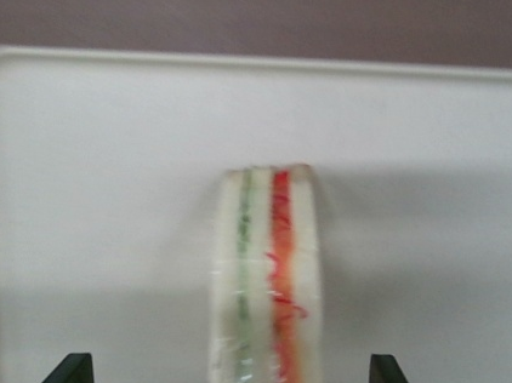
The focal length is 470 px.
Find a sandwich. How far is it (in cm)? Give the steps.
Position in the image: (267, 313)
Opposite edges: (210, 329), (321, 326)
Apparent size = √((321 − 210)² + (329 − 326)²) = 111 px
Physical size ≈ 4.8 cm
Depth = focal length × physical size / apparent size = 470 × 4.8 / 111 = 20.3 cm
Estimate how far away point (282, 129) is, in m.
0.26
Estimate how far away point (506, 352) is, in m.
0.29
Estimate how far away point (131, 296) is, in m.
0.28
